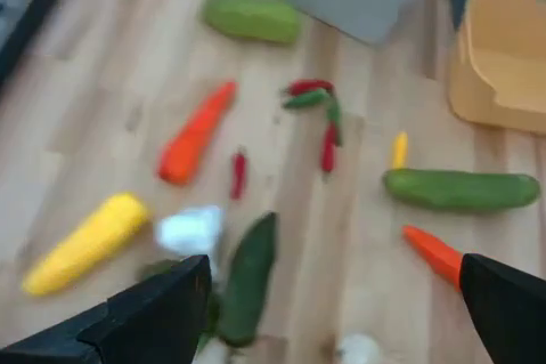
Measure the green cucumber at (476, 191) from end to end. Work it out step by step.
Real size ≈ 16.0 cm
Edge pixels: (386, 187), (538, 195)
Size in the image = √((538 − 386)² + (195 − 187)²) = 152 px
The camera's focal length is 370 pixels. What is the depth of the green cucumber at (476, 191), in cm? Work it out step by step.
Distance from the camera = focal length × real size ÷ size in the image = 370 × 16.0 ÷ 152 = 38.9 cm
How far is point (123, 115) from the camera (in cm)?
40.8
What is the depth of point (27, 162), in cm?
37.6
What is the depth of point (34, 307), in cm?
32.6
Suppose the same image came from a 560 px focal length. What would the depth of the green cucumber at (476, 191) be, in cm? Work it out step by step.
Distance from the camera = focal length × real size ÷ size in the image = 560 × 16.0 ÷ 152 = 58.9 cm
